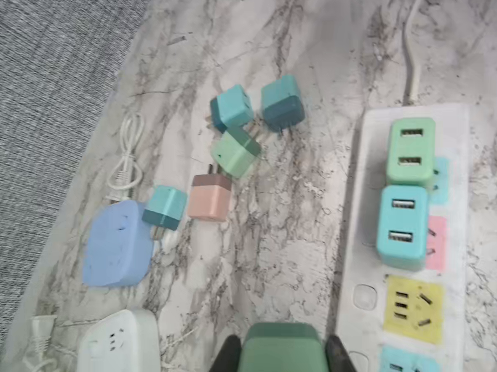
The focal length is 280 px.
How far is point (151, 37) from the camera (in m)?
0.53
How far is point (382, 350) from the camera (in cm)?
18.6
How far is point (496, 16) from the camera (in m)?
0.25
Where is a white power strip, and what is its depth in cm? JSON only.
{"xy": [429, 364], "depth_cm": 17.4}
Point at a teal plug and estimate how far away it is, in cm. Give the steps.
Position in the image: (168, 202)
Edges: (158, 226), (173, 188)
Size in pixels = √((173 - 158)² + (226 - 188)²) = 41 px
True size ≈ 4.5 cm
Depth = focal length × true size / size in pixels = 280 × 4.5 / 41 = 30.7 cm
